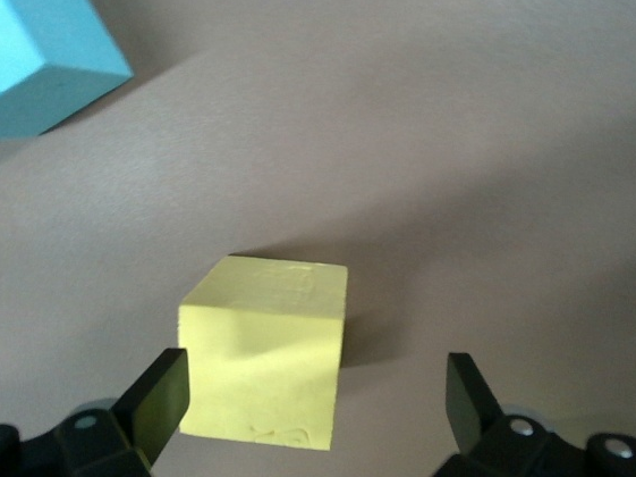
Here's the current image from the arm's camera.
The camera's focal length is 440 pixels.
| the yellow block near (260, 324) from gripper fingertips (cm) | 3 |
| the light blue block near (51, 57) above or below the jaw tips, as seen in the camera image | above |
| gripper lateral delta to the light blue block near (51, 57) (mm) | left: 93 |
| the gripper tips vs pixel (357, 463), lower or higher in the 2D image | higher |
